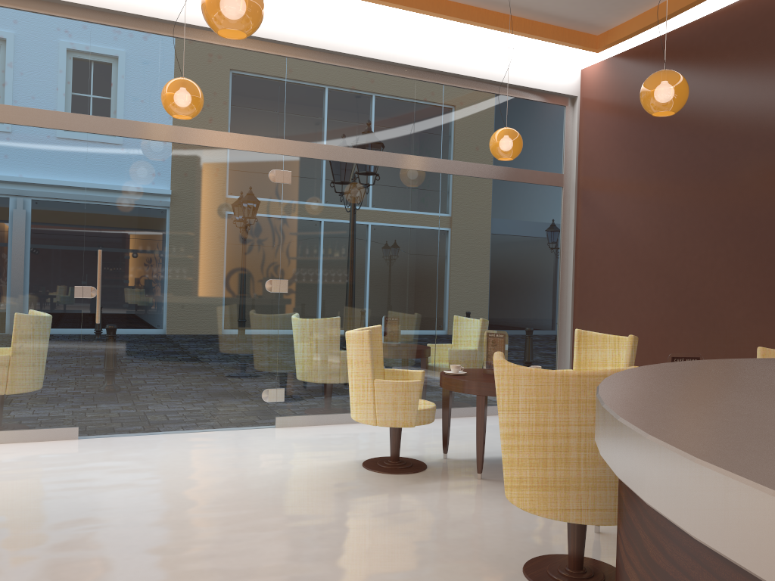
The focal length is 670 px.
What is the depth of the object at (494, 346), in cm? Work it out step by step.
Endpoints: (491, 330), (491, 369)
Actual size ≈ 29.9 cm
Apparent size = 369 − 330 = 39 px
Depth = focal length × actual size / apparent size = 670 × 29.9 / 39 = 513.7 cm
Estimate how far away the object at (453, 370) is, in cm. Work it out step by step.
Endpoints: (443, 371), (466, 372)
Actual size ≈ 17.3 cm
Apparent size = √((466 − 443)² + (372 − 371)²) = 23 px
Depth = focal length × actual size / apparent size = 670 × 17.3 / 23 = 504.0 cm
